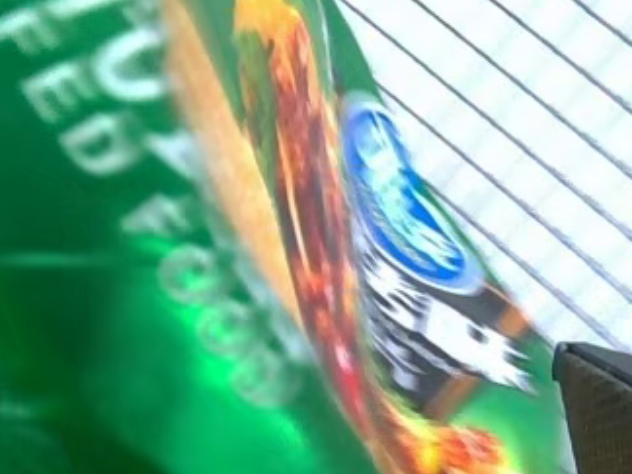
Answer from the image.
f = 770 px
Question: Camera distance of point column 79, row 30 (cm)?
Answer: The camera is separated from point column 79, row 30 by 7.1 cm.

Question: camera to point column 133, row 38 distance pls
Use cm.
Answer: Along the camera's viewing axis, point column 133, row 38 is 7.1 cm out.

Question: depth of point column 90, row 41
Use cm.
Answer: Relative to the camera, point column 90, row 41 sits at a depth of 7.1 cm.

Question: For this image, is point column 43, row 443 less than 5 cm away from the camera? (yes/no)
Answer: no

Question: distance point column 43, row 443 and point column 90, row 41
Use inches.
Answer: The vector from point column 43, row 443 to point column 90, row 41 has a length of 1.4 in.

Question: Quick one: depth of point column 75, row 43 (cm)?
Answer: The range from the camera to point column 75, row 43 is 7.1 cm.

